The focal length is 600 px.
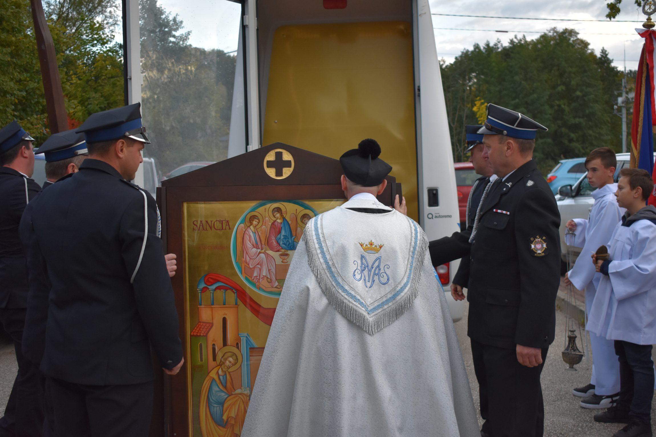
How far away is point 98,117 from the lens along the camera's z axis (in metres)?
2.43

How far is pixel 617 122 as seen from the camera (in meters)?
50.8

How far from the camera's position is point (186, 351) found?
282cm

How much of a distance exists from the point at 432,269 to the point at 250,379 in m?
1.03

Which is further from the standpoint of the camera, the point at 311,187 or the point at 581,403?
the point at 581,403

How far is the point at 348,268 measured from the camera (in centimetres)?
239

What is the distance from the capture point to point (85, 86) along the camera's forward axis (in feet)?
52.3

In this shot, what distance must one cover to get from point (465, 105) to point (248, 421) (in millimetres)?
32392

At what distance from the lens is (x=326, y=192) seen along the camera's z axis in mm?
2777

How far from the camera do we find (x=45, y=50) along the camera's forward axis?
4031 millimetres

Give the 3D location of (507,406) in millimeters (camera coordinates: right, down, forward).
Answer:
(842, 879, 2818)

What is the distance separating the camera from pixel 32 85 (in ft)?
35.9

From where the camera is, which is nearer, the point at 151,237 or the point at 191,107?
the point at 151,237

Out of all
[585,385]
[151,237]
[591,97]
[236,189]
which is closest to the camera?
[151,237]

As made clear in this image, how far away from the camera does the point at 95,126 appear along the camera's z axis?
2373mm

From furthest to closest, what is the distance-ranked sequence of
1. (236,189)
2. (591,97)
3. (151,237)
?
(591,97), (236,189), (151,237)

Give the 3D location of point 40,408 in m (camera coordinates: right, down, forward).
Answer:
(-1.68, 1.11, 3.51)

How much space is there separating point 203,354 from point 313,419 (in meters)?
0.72

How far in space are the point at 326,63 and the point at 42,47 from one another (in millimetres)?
2344

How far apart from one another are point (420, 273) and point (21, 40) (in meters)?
9.51

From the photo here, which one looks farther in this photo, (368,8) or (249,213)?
(368,8)

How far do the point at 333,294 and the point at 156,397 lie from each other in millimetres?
1061

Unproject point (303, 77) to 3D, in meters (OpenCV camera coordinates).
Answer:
(-0.22, -1.27, 5.41)
